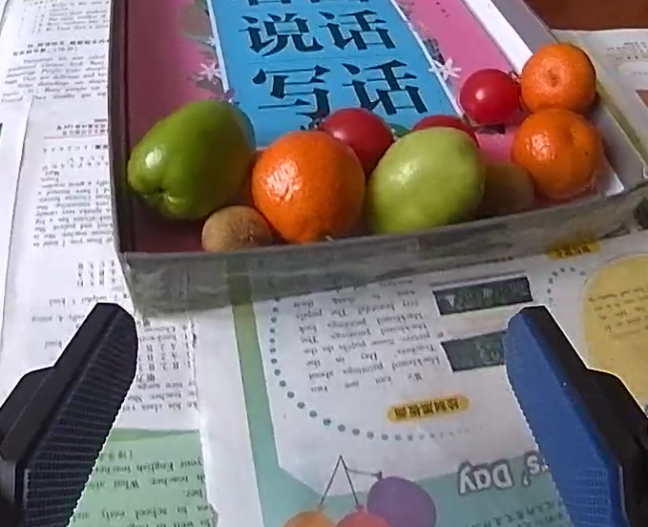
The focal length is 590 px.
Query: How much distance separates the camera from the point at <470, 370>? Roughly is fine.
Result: 22 cm
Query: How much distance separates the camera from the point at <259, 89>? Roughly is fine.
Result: 28 cm
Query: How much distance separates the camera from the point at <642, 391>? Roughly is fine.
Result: 22 cm
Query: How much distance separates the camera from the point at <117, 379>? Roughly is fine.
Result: 11 cm
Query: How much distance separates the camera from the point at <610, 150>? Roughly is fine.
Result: 26 cm
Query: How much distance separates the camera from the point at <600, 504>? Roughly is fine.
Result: 7 cm
